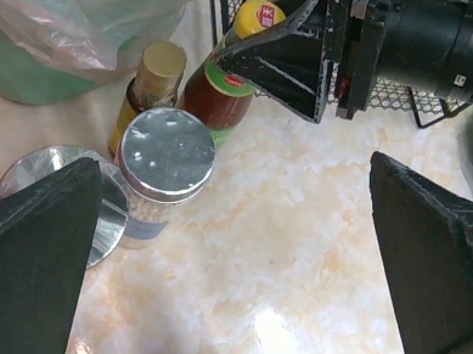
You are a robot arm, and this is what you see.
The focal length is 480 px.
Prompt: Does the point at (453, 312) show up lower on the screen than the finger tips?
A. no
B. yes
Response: B. yes

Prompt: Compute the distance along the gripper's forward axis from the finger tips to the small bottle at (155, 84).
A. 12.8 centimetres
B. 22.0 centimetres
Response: A. 12.8 centimetres

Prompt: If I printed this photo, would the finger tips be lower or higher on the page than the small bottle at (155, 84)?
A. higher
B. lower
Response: B. lower

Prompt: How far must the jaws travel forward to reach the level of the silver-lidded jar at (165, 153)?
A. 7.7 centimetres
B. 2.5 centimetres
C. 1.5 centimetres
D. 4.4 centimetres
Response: A. 7.7 centimetres

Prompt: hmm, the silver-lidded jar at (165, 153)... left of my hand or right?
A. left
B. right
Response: A. left

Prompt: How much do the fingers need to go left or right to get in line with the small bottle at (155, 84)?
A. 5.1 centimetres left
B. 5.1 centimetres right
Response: A. 5.1 centimetres left

